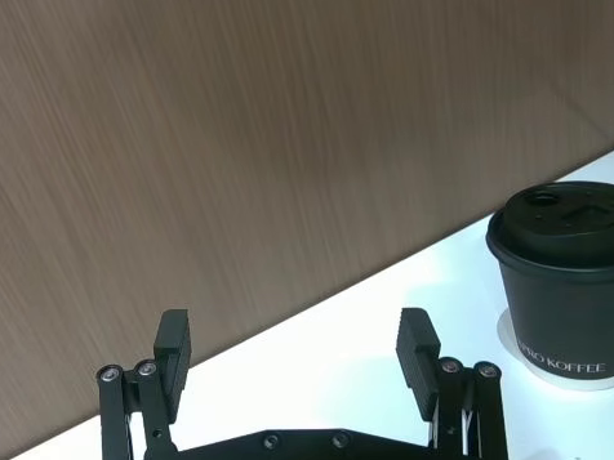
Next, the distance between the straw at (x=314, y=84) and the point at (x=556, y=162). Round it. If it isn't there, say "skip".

skip

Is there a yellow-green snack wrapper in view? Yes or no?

no

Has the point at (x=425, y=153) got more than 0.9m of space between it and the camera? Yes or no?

no

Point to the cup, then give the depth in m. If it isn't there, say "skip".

(x=581, y=284), 0.26m

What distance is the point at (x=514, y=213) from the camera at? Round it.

0.30m

